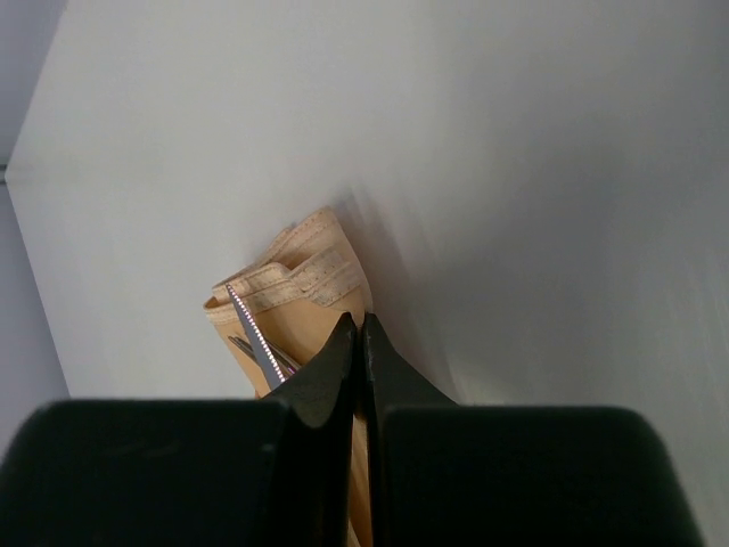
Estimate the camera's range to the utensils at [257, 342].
163 mm
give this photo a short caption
gripper over a tan cloth pouch
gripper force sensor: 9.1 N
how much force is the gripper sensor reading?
9.1 N
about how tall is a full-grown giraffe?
an adult giraffe is usually around 4.5 to 5.5 metres tall.
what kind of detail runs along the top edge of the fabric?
a folded hem with stitching
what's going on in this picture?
a black gripper is right up against a tan fabric pouch with some utensils sticking out, on a plain pale surface.
